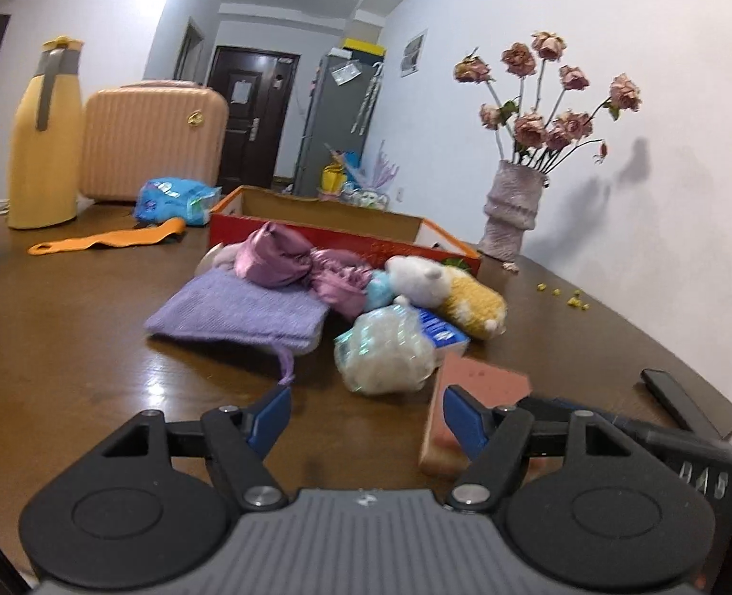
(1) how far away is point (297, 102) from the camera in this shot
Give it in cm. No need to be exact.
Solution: 425 centimeters
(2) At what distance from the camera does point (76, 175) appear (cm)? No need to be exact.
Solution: 42 centimeters
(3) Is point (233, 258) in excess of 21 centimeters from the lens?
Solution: Yes
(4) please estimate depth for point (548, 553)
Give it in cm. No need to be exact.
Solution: 4 centimeters
